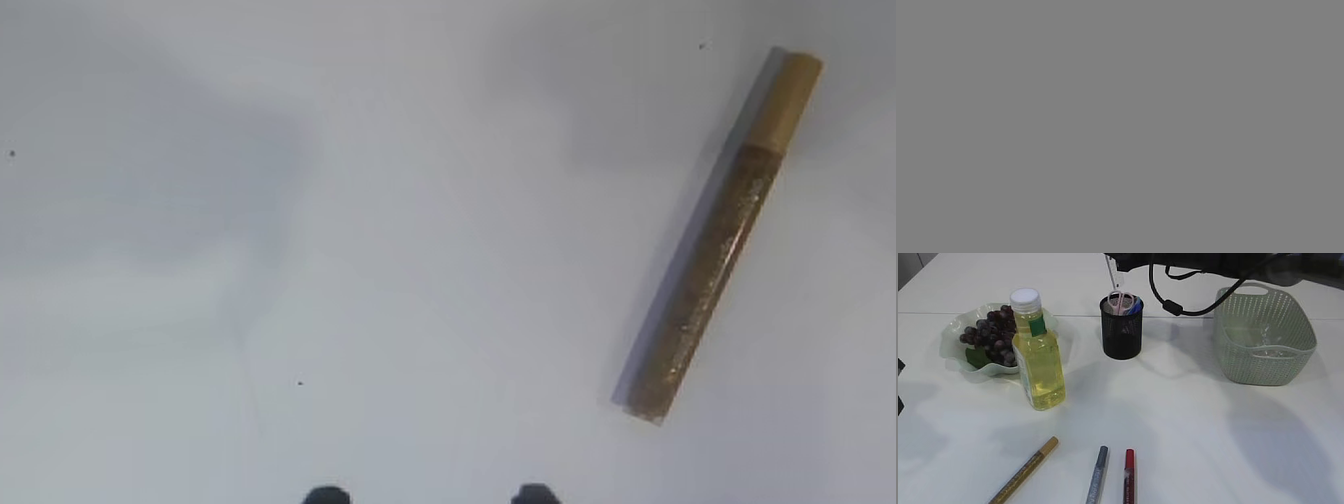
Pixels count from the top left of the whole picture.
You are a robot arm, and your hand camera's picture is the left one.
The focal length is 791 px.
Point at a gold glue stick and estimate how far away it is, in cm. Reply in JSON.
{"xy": [721, 239], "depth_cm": 26.6}
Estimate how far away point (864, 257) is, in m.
0.283
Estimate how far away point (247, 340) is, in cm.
26.4
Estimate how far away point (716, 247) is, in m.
0.266
